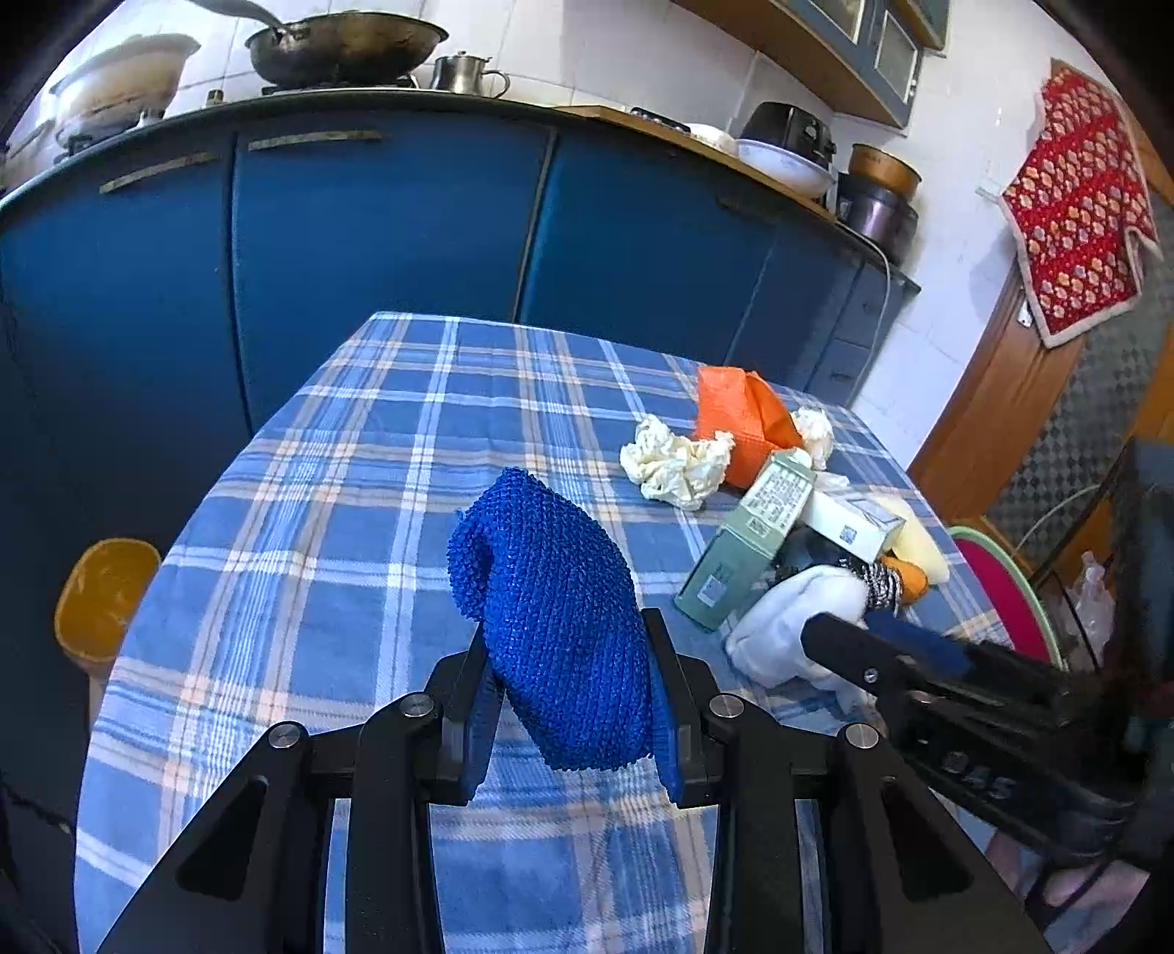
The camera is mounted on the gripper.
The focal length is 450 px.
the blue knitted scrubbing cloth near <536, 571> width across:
34 millimeters
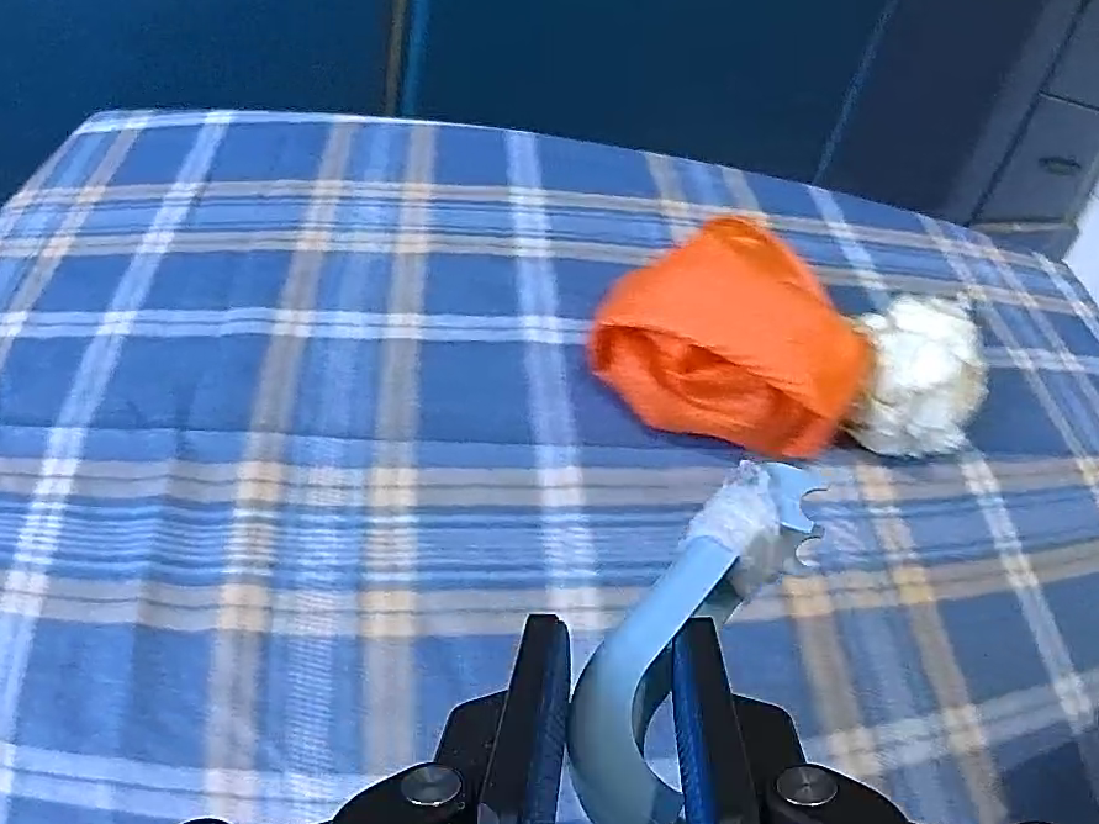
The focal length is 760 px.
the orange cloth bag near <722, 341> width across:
75 millimeters
